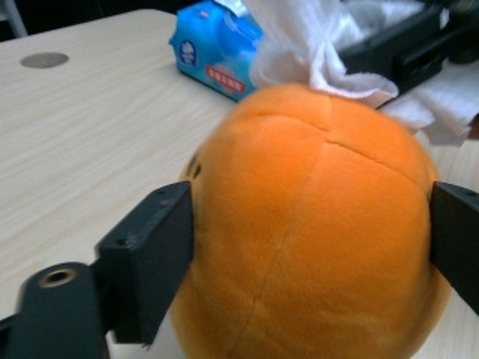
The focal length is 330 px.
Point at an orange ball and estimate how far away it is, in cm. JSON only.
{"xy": [316, 225], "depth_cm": 7.9}
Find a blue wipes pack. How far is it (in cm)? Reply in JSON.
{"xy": [214, 45], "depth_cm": 32.9}
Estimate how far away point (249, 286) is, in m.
0.080
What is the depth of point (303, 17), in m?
0.101
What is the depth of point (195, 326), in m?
0.087
